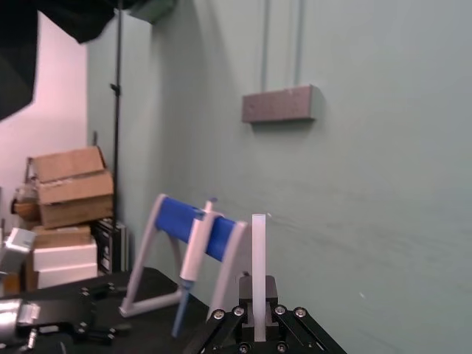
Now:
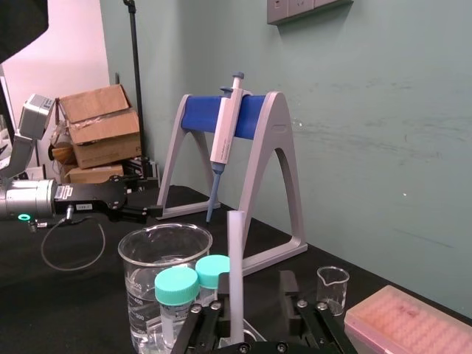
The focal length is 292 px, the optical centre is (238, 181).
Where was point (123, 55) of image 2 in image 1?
[103, 116]
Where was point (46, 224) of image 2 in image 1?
[4, 345]
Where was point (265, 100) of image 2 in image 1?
[234, 229]
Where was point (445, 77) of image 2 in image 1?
[391, 197]
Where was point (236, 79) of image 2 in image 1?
[209, 202]
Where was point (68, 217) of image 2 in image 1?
[30, 346]
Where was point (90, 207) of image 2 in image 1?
[55, 329]
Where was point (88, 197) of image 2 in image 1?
[55, 318]
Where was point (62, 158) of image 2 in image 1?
[25, 214]
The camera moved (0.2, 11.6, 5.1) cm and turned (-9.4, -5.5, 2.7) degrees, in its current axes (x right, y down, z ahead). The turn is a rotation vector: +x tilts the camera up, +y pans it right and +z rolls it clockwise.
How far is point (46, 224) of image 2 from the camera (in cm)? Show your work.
In image 1: (4, 345)
Lens distortion: small
Corrected for the turn = (4, 345) rotated by (9.4, 5.5, -2.7) degrees = (67, 287)
Parallax in y = 287 - 224 = 63 px
Pixels from centre = 287 - 181 = 106 px
Depth = (focal length * move down - pixels from centre * move ahead) / parallax = (292 * 11.6 - 106 * 5.1) / 63 = (3387.2 - 540.6) / 63 = 2846.6 / 63 = 45.2 cm
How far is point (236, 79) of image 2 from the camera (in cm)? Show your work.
In image 1: (209, 202)
Lens distortion: small
Corrected for the turn = (209, 202) rotated by (9.4, 5.5, -2.7) degrees = (237, 155)
Parallax in y = 155 - 79 = 76 px
Pixels from centre = 155 - 181 = -26 px
Depth = (focal length * move down - pixels from centre * move ahead) / parallax = (292 * 11.6 - (-26) * 5.1) / 76 = (3387.2 - (-132.6)) / 76 = 3519.8 / 76 = 46.3 cm
